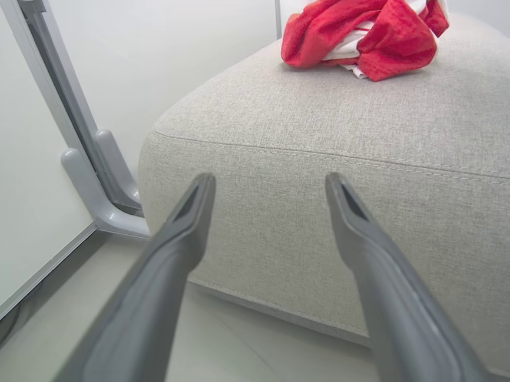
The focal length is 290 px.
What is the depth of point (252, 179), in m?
0.286
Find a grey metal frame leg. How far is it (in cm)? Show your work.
Pixel: (97, 188)
Edges: (61, 159), (132, 235)
Size in the image = √((132 − 61)² + (235 − 159)²) = 104 px
Actual size ≈ 19.8 cm
Distance from the camera = focal length × actual size ÷ size in the image = 290 × 19.8 ÷ 104 = 55.2 cm
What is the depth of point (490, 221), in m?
0.216
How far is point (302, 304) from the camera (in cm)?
33.8
